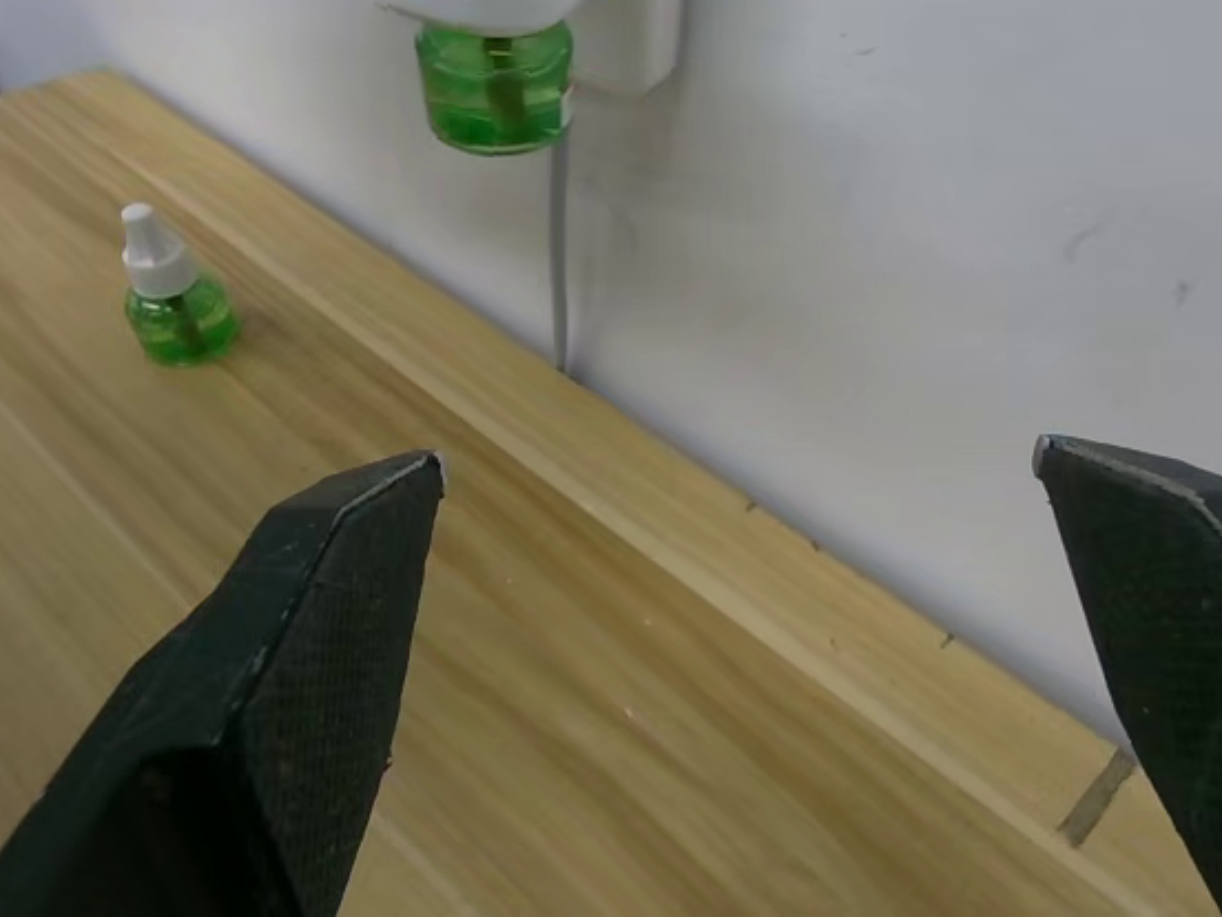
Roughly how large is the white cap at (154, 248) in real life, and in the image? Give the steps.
Physical span ≈ 4.4 cm
Endpoints: (141, 204), (169, 295)
Span in pixels = √((169 - 141)² + (295 - 204)²) = 95 px
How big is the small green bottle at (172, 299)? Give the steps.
Physical span ≈ 7.9 cm
Endpoints: (126, 207), (203, 359)
Span in pixels = √((203 - 126)² + (359 - 207)²) = 170 px
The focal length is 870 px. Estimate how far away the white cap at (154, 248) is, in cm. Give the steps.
Depth = focal length × physical span / span in pixels = 870 × 4.4 / 95 = 40.3 cm
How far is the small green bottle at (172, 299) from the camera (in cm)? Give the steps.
Depth = focal length × physical span / span in pixels = 870 × 7.9 / 170 = 40.4 cm
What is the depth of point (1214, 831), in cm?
7.0
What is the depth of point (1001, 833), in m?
0.295
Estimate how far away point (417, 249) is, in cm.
50.6
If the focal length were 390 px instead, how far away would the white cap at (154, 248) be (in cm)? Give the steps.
Depth = focal length × physical span / span in pixels = 390 × 4.4 / 95 = 18.1 cm
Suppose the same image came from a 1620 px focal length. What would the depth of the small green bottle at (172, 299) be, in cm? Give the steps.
Depth = focal length × physical span / span in pixels = 1620 × 7.9 / 170 = 75.3 cm
